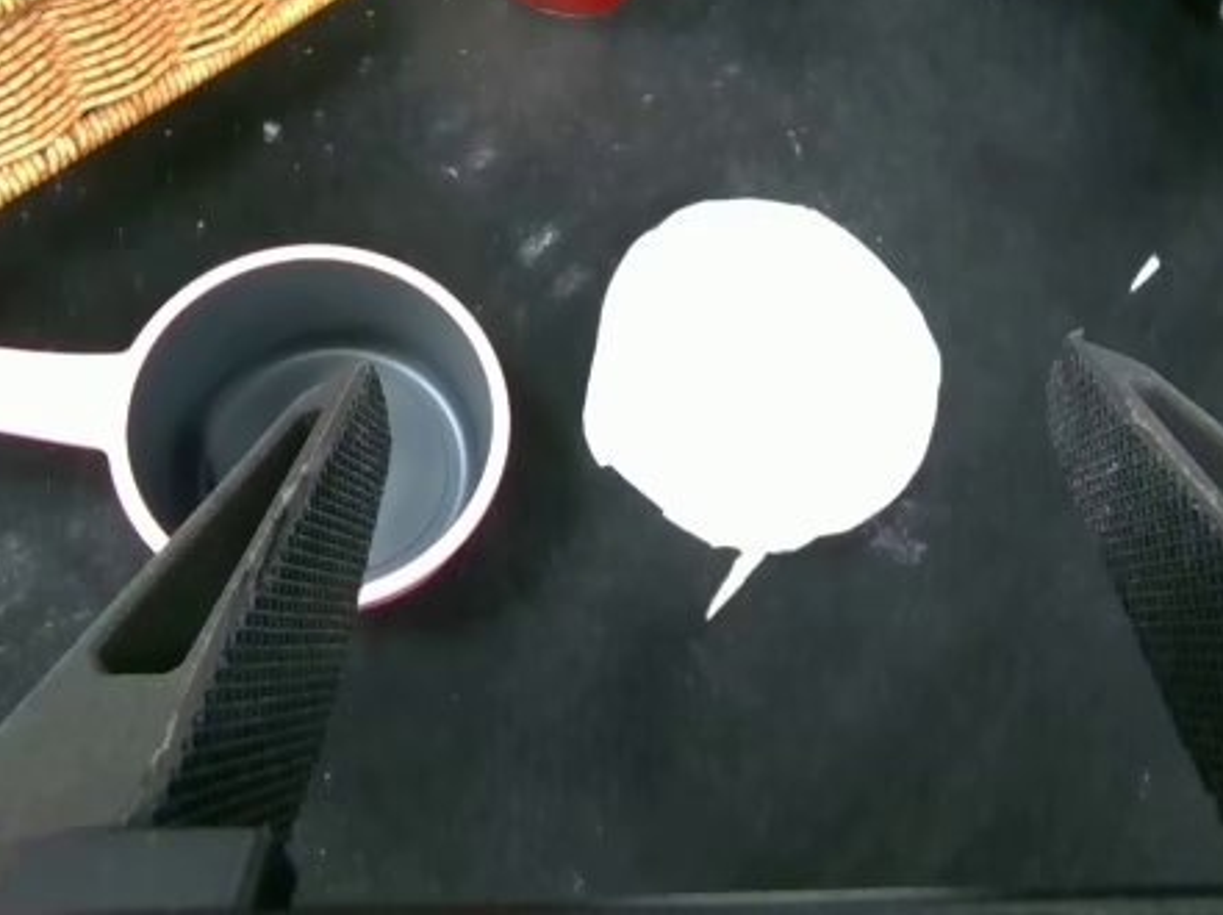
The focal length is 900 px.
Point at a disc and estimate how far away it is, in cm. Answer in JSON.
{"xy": [764, 372], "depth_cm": 25.8}
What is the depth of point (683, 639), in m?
0.260
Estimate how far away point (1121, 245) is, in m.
0.347
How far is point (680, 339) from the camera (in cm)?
25.4
